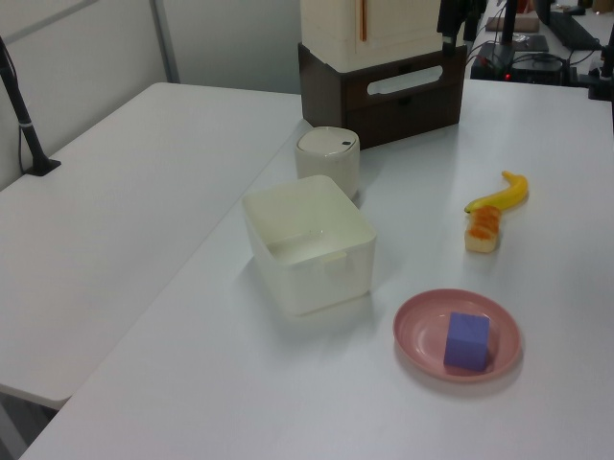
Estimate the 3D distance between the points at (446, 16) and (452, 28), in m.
0.022
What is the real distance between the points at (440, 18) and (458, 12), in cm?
4.5
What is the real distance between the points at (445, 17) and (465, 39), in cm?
13.5
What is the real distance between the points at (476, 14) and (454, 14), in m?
0.105
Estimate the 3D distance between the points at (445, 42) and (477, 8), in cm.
9.0
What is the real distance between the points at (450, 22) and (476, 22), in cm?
12.0
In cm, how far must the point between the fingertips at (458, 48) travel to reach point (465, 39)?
4.5
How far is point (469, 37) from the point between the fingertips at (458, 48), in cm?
4.5
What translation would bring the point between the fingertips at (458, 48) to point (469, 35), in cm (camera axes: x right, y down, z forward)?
2.7, -3.0, 2.2
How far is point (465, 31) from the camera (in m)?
1.081
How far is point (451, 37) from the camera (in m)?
1.001
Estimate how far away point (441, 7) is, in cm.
96.8
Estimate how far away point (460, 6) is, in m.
0.982
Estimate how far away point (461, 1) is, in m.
0.976
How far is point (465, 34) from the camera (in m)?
1.084
